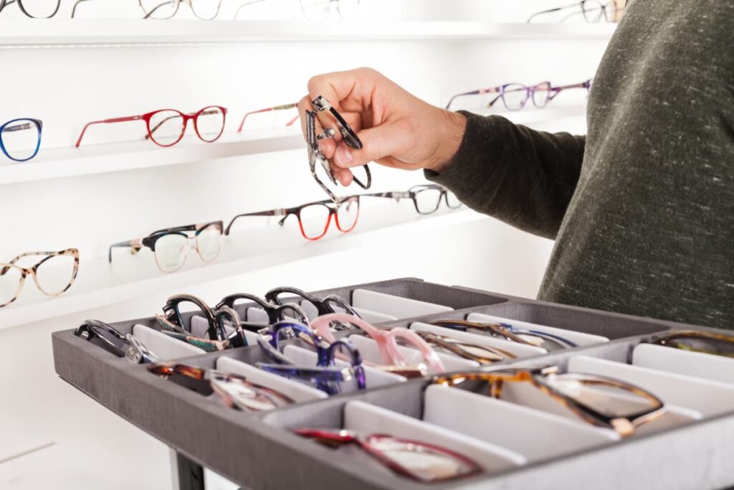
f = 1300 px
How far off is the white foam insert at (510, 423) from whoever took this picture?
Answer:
approximately 829 millimetres
